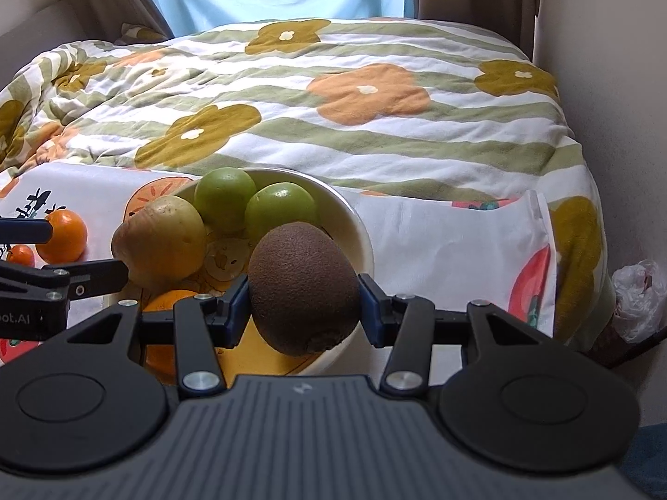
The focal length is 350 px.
I'm about to grab the brown kiwi. How wide is it? Answer in a sentence.
It's about 4.0 cm across.
Camera distance of the small tangerine? Tell me briefly.
Roughly 28.5 cm from the viewpoint.
Taking depth into account, what's the distance between the small tangerine at x=21, y=256 and the brown kiwi at x=304, y=287? Tell me briefly.
35.3 cm
